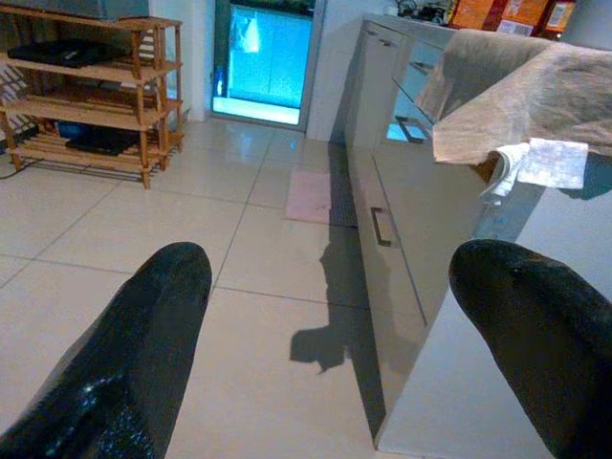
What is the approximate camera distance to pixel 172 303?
7.6cm

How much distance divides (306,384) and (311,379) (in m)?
0.019

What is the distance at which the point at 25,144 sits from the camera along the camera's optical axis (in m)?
1.487

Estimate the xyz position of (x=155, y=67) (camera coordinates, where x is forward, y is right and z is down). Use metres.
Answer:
(1.461, -0.566, -0.587)

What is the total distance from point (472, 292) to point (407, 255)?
0.684 metres

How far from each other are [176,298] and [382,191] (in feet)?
3.232

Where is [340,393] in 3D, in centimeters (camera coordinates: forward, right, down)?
(89.2, 7.7, 38.4)

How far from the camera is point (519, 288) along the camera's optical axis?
7.6 cm

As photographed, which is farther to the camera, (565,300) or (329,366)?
(329,366)

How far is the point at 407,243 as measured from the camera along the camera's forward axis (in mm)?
768

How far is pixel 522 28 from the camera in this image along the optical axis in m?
0.754

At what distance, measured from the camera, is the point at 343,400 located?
2.883 ft

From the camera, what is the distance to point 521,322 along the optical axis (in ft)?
0.255

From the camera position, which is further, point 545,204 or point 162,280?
point 545,204

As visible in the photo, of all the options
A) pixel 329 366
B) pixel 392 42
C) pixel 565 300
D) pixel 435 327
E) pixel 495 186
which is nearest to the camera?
pixel 565 300

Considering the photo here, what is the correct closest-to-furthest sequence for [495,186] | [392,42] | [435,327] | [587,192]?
[495,186], [587,192], [435,327], [392,42]

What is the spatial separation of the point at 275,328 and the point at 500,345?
0.973 m

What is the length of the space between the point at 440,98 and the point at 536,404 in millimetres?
622

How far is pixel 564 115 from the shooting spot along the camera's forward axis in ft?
1.371

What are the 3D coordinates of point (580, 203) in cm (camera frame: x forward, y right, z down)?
(48.7, 34.0, -2.7)

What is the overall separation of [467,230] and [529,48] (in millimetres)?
225

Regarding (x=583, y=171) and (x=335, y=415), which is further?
(x=335, y=415)

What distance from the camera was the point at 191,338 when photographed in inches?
3.46
